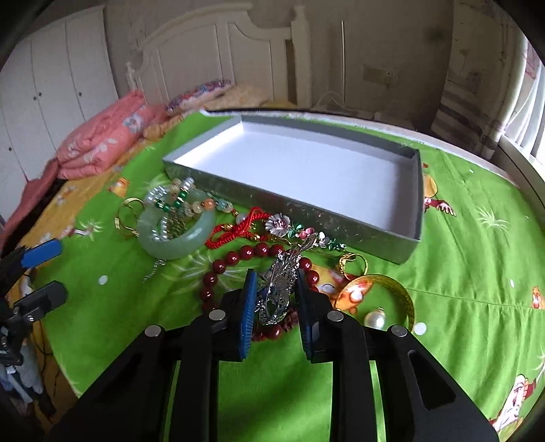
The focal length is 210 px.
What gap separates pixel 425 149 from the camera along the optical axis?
28.0 cm

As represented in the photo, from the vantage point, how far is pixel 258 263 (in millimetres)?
159

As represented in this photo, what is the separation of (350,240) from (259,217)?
0.249 feet

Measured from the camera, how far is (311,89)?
2.976 ft

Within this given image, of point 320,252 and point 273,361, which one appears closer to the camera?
point 273,361

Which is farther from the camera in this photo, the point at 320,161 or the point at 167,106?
the point at 167,106

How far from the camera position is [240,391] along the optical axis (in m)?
0.096

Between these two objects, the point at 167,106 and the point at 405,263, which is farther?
the point at 167,106

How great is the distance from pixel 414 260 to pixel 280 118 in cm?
27.4

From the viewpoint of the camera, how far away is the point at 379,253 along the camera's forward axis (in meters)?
0.148

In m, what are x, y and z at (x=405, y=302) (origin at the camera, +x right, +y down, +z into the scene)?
(0.094, 0.056, 0.122)

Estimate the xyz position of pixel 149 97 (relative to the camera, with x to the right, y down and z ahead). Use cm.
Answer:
(-103.3, -105.7, 127.3)

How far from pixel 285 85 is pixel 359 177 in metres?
0.971

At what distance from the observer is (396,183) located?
21.2 centimetres

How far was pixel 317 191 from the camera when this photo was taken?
0.689 feet

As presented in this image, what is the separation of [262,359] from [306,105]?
3.646ft

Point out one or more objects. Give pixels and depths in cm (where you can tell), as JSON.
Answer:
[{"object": "silver filigree ornament", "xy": [276, 292], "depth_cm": 12.2}, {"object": "empty silver box", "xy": [290, 207], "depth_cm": 16.8}, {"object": "gold bangle", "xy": [401, 296]}, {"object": "patterned pillow", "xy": [201, 91], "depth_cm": 79.6}, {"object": "folded pink quilt", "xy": [98, 146]}, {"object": "red cord", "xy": [235, 231]}]

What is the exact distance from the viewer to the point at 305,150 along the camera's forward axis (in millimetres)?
272
